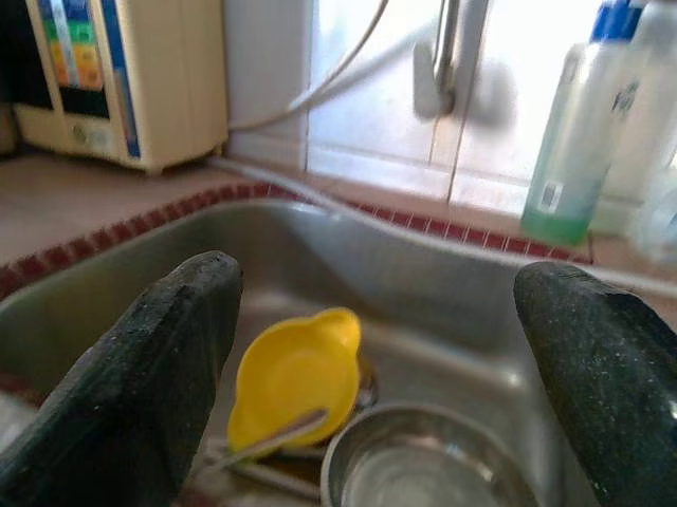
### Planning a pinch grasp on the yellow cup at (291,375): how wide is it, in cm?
About 10.7 cm.

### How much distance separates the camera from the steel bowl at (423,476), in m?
About 0.338 m.

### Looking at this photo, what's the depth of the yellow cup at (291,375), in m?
About 0.380 m.

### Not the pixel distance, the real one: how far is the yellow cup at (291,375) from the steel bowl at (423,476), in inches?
About 5.4 in.

